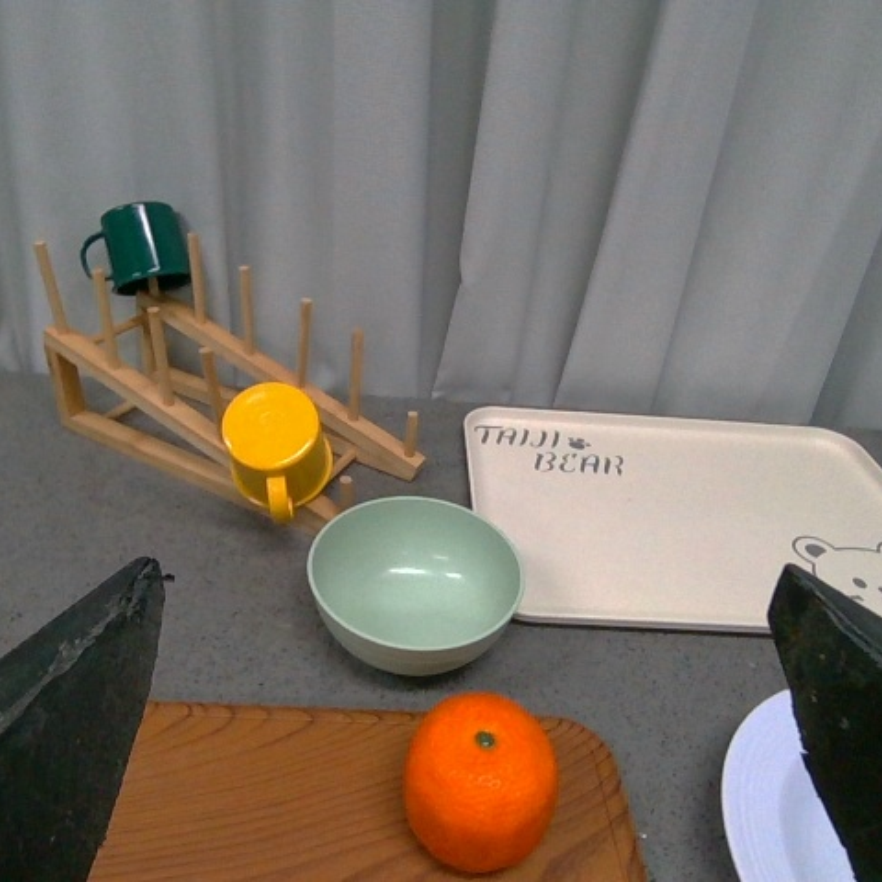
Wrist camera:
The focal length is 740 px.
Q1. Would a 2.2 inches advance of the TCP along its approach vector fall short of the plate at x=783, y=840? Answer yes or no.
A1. Yes.

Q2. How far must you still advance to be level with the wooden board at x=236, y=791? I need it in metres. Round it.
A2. 0.16 metres.

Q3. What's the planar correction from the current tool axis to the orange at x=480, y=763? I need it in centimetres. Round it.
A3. 3 centimetres right, then 22 centimetres down.

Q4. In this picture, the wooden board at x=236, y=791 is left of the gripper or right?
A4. Left.

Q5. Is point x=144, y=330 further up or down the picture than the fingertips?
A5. Up.

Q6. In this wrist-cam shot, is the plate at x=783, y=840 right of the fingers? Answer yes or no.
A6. Yes.

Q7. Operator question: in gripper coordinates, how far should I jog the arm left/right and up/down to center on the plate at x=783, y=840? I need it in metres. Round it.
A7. 0.18 metres right, then 0.27 metres down.

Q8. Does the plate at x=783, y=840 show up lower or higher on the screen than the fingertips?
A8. Lower.

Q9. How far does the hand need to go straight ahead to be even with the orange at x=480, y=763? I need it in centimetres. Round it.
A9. 13 centimetres.

